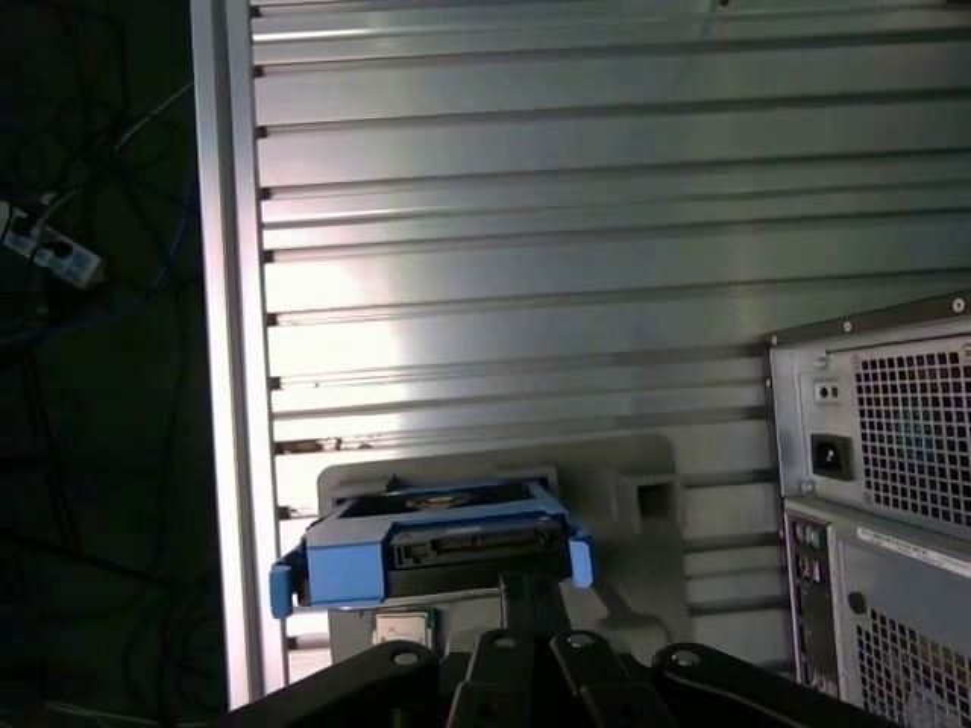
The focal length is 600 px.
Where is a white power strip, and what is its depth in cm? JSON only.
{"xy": [62, 257], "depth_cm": 115.9}
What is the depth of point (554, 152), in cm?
38.2
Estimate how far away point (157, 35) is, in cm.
119.1
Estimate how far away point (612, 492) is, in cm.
36.5
